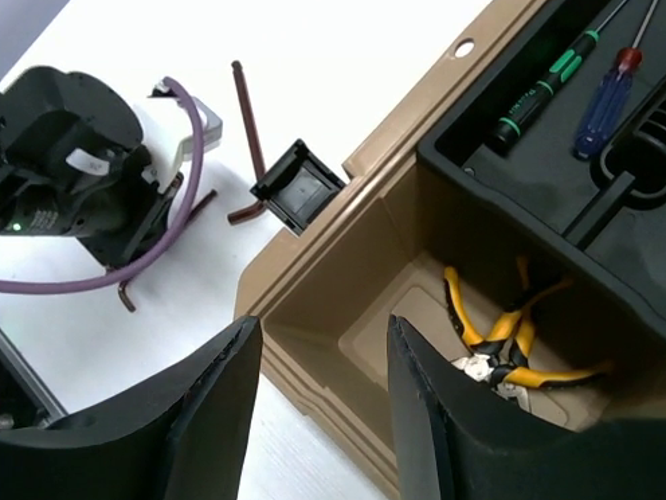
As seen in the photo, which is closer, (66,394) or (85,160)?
(85,160)

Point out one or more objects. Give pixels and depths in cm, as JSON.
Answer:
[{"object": "blue-red screwdriver", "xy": [607, 101], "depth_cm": 32.3}, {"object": "tan toolbox", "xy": [318, 249], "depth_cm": 31.2}]

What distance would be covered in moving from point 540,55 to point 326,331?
24.8 centimetres

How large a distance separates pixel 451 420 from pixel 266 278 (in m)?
0.24

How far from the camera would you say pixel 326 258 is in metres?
0.32

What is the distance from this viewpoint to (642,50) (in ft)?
1.10

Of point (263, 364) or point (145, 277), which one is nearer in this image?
point (263, 364)

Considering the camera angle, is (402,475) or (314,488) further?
(314,488)

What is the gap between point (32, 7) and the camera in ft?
2.23

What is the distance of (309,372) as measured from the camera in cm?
30.0

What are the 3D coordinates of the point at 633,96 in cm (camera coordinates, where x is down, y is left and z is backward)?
(-9.7, -19.0, -32.9)

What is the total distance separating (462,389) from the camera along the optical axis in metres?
0.09

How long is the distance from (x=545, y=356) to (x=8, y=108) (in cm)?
40.3

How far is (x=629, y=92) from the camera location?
1.073 feet

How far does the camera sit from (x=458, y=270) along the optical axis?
44.9 cm

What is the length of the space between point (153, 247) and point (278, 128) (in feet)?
0.62

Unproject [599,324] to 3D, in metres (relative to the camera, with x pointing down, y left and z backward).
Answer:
(0.058, -0.208, -0.401)

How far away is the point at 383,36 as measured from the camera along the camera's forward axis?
0.54 metres
